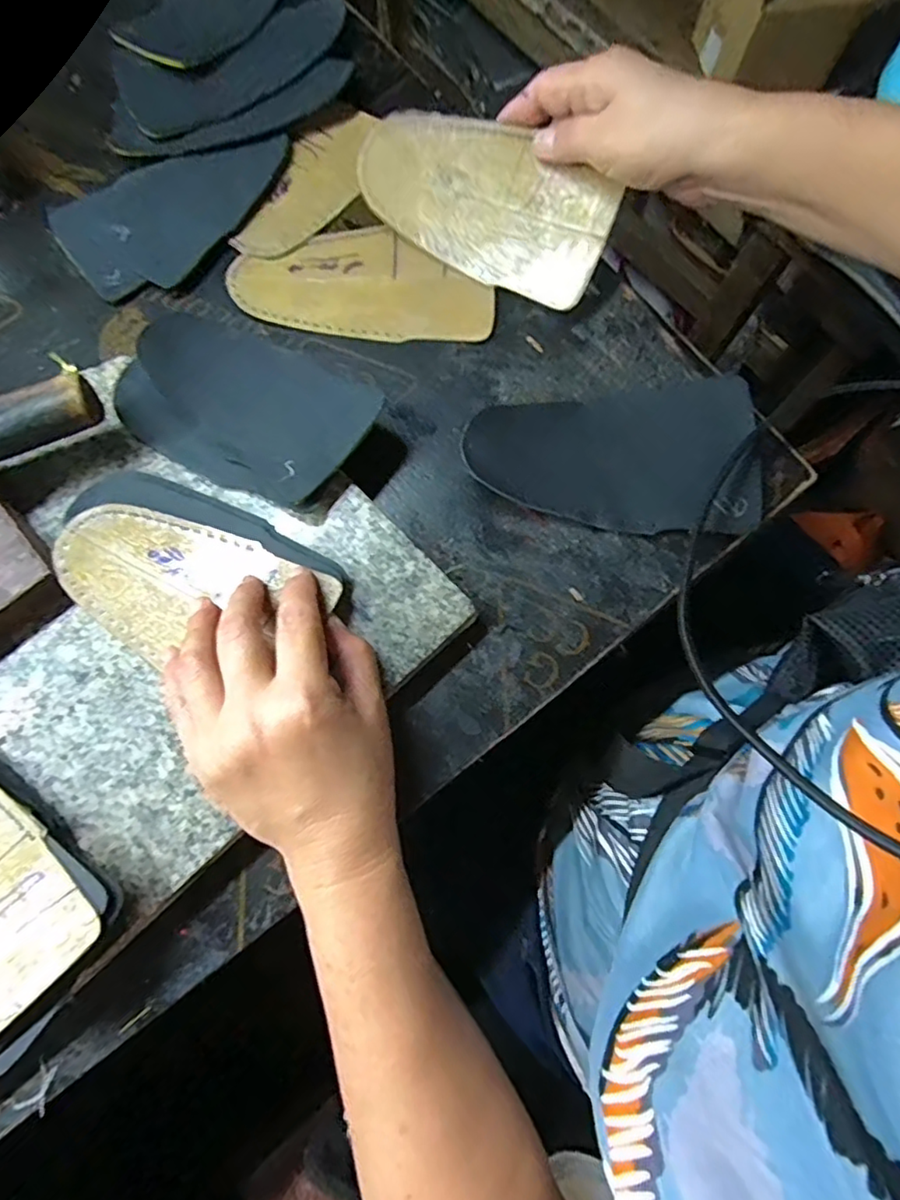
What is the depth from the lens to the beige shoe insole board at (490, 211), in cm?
36.9
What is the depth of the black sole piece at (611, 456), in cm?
35.0
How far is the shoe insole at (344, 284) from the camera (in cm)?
38.6
